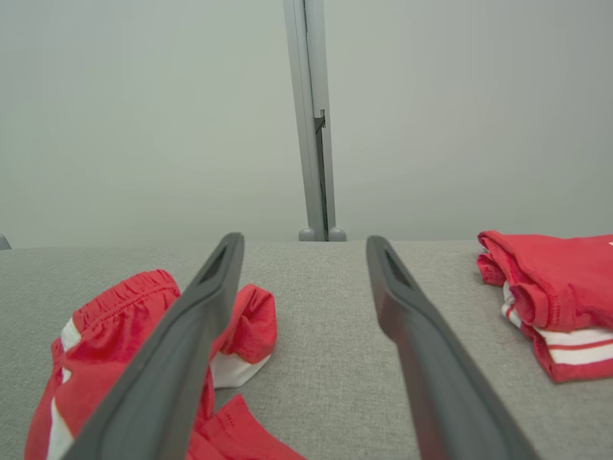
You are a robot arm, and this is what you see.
(1) Identify the one closer to the camera: point 429,203 or point 300,285.
Solution: Point 300,285.
(2) Point 216,305 from point 304,195, distance, in meters?
Solution: 0.617 m.
(3) Which is closer to where the photo was taken from, point 216,305 or point 611,115?
Solution: Point 216,305.
(4) Range to point 272,432, in meters?
Solution: 0.193 m.
(5) Quick one: depth of point 316,184, in meters?
Solution: 0.678 m.
(6) camera to point 304,195 distance pls
[meters]
Solution: 0.688 m.
(7) If you stretched a string from point 272,432 straight to point 316,184, how long would it be, in meters?
Solution: 0.536 m.
